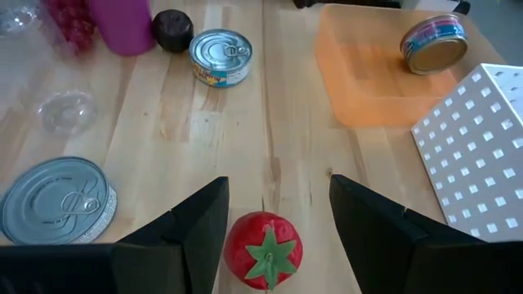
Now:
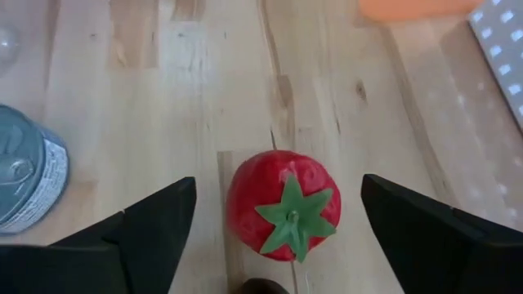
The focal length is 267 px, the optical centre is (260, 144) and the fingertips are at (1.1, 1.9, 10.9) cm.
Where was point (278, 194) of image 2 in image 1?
[261, 239]
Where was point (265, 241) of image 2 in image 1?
[249, 270]
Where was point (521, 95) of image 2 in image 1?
[443, 191]
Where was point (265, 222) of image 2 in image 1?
[250, 257]
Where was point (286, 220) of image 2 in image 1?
[264, 258]
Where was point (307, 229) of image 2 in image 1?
[277, 266]
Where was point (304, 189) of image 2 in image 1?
[278, 239]
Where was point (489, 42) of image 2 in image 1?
[423, 150]
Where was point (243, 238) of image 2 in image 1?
[234, 268]
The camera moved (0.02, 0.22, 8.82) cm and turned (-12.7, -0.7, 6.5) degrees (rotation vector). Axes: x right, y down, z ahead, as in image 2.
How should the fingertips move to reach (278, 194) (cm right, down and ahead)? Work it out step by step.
In image 1: (261, 239)
Lens distortion: small, but the point shifts too little to triangulate reliably
Estimated depth ~ 13.6 cm
Right of the camera = (x - centre x) * depth / focal length = (278 - 260) * 13.6 / 267 = 0.9 cm
Down from the camera = (y - centre y) * depth / focal length = (194 - 144) * 13.6 / 267 = 2.5 cm
Offset = (right, down, depth) - fingertips = (0.9, 2.5, 13.6) - (1.1, 1.9, 10.9) = (-0.2, 0.6, 2.7) cm
Would the fingertips close on that exact spot? no
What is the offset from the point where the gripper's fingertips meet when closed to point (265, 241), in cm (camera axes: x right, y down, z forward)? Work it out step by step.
In image 1: (249, 270)
Lens distortion: small
With the camera's turn undone = (249, 270) rotated by (12.7, 0.7, -6.5) degrees = (263, 204)
Parallax in y = 204 - 241 = -37 px
Pixels from centre = 204 - 144 = 60 px
Depth = (focal length * move down - pixels from centre * move ahead) / parallax = (267 * 0.22 - 60 * 8.82) / (-37) = (58.74 - 529.2) / (-37) = -470.46 / (-37) = 12.7 cm
Right of the camera = (x - centre x) * depth / focal length = (265 - 260) * 12.7 / 267 = 0.2 cm
Down from the camera = (y - centre y) * depth / focal length = (241 - 144) * 12.7 / 267 = 4.6 cm
Offset = (right, down, depth) - fingertips = (0.2, 4.6, 12.7) - (1.1, 1.9, 10.9) = (-0.9, 2.7, 1.8) cm
Would the fingertips close on that exact spot? no
